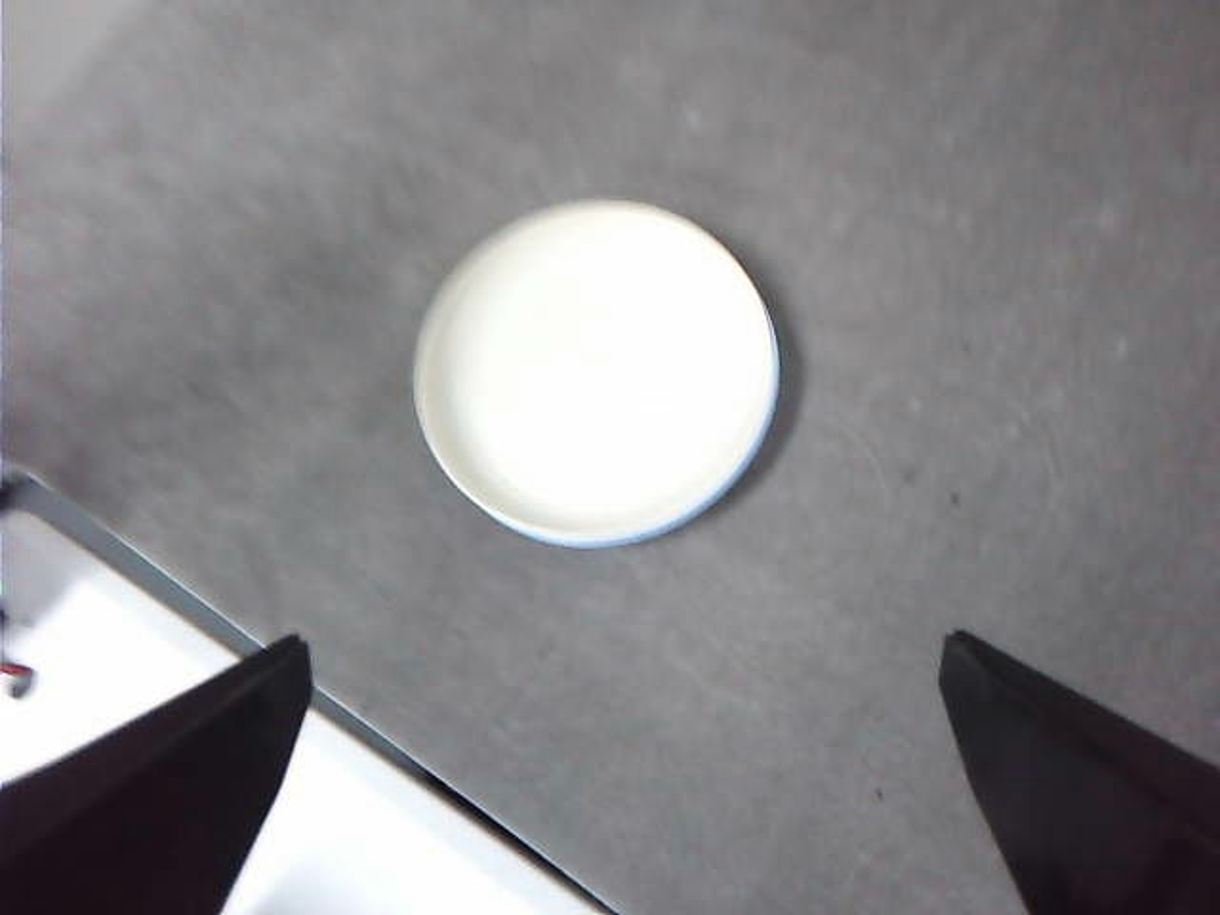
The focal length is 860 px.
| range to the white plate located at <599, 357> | 504 mm |
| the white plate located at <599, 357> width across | 203 mm |
